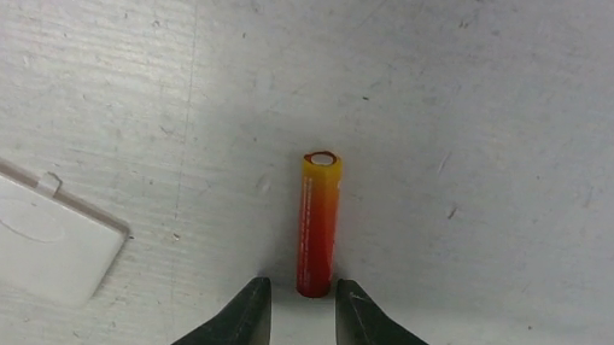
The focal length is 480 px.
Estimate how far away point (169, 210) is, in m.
0.134
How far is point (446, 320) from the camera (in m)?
0.160
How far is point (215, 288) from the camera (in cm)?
15.0
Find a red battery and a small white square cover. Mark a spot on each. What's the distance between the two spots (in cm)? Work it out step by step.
Red battery: pixel (322, 168), depth ≈ 12.1 cm
Small white square cover: pixel (9, 226), depth ≈ 13.0 cm
Difference across the image ≈ 8.8 cm
Depth difference = 13.0 − 12.1 = 0.9 cm
Total distance = √(difference across the image² + depth difference²) = √(8.8² + 0.9²) = 8.8 cm
